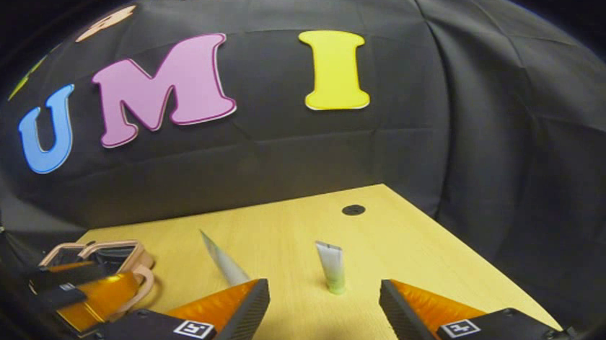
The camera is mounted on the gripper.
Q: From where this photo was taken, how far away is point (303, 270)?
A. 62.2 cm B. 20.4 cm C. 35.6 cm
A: C
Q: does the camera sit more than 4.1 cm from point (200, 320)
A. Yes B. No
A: A
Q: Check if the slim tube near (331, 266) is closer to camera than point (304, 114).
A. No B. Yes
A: B
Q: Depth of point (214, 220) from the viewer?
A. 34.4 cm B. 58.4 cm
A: B
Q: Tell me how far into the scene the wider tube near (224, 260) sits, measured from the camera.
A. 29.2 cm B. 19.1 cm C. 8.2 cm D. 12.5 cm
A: A
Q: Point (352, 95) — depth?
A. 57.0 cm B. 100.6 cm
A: A
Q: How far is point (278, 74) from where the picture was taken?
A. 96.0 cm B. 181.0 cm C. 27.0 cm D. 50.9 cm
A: D
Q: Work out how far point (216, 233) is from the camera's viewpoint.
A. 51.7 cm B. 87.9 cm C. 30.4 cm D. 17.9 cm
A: A
